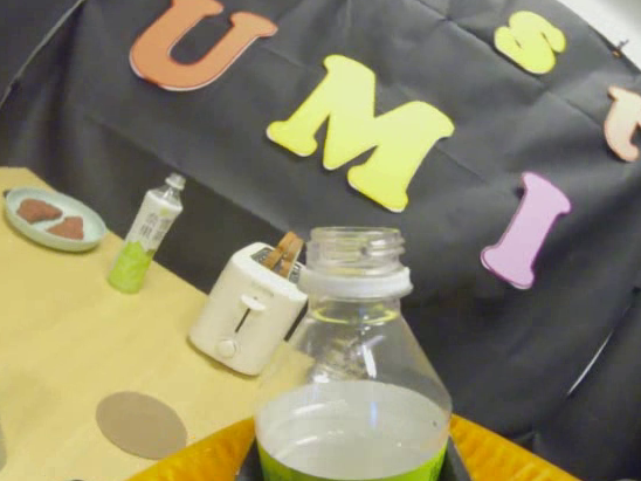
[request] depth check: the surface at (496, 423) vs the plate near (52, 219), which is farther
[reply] the surface at (496, 423)
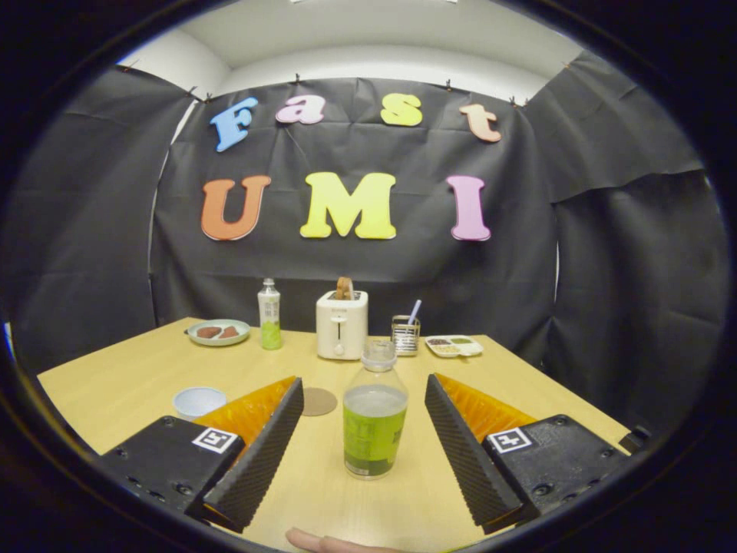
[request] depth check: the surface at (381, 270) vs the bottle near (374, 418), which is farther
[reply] the surface at (381, 270)
